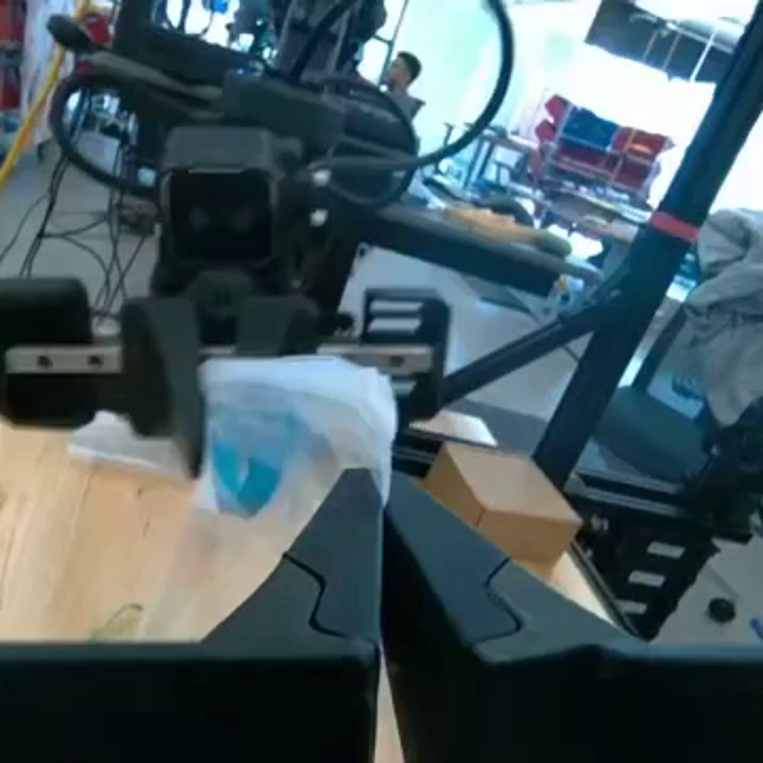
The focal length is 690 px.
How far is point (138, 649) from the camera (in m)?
0.035
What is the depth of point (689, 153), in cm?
60.8
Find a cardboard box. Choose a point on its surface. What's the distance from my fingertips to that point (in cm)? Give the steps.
Where the fingertips would meet: pixel (376, 508), depth ≈ 11.0 cm
Cardboard box: pixel (488, 484), depth ≈ 63.6 cm
Forward = object depth - fingertip depth = 63.6 - 11.0 = 52.6 cm
Right of the fingertips ≈ 15.2 cm
Down from the fingertips ≈ 7.0 cm
Total distance = sqrt(forward^2 + right^2 + down^2) = sqrt(52.6^2 + 15.2^2 + 7.0^2) = 55.2 cm
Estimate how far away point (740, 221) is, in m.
2.046
